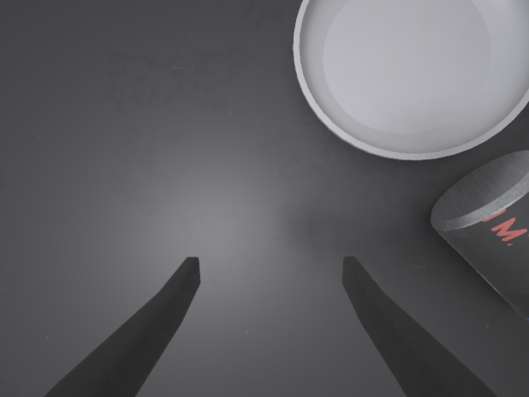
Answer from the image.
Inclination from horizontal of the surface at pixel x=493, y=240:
47 degrees
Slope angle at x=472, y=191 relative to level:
90 degrees
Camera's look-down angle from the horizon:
82 degrees
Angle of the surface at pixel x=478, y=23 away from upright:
90 degrees
